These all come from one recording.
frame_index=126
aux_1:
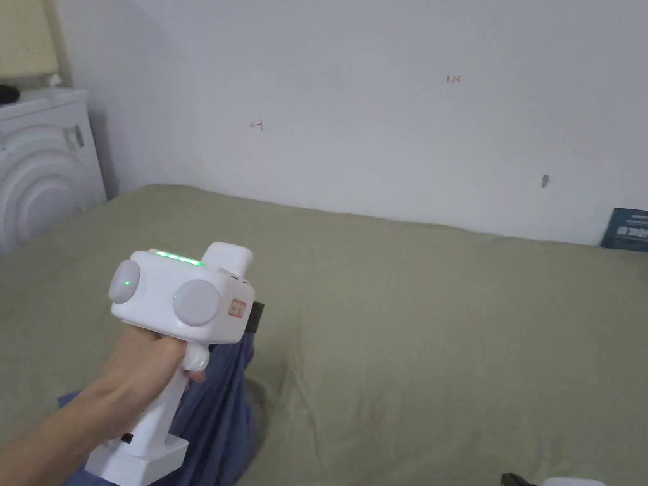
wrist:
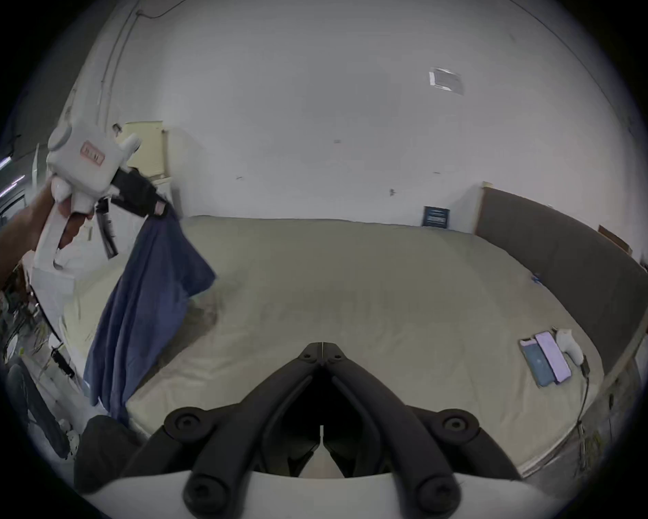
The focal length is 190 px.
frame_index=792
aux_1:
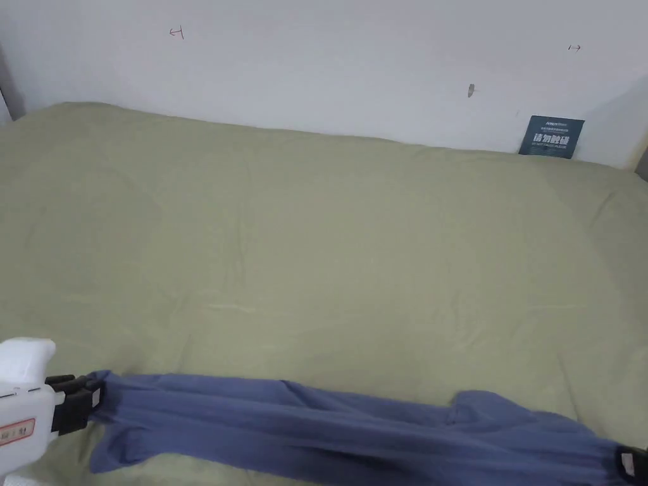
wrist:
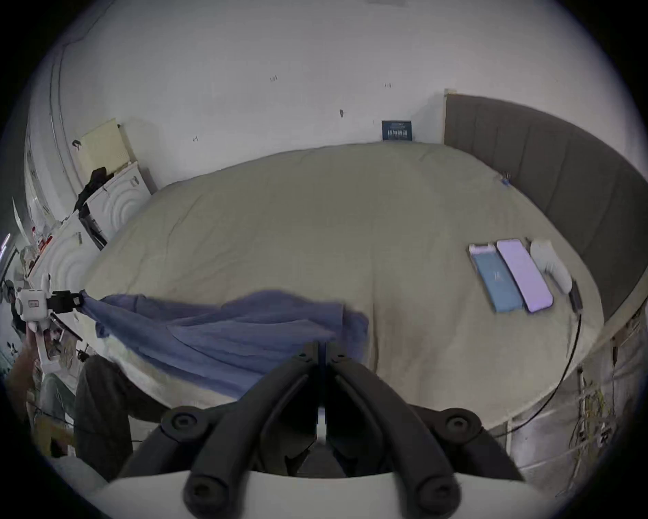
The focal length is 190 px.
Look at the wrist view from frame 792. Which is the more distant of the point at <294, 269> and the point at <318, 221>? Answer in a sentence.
Checking the point at <294, 269> against the point at <318, 221>, the farther from the camera turns out to be the point at <318, 221>.
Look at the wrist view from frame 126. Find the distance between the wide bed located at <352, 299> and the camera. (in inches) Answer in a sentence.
The range from the camera to the wide bed located at <352, 299> is 18 inches.
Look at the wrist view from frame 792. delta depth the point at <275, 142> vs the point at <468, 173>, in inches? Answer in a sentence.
The front-to-back separation from the point at <468, 173> back to the point at <275, 142> is 21 inches.
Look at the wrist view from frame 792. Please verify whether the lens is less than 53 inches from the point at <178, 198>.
yes
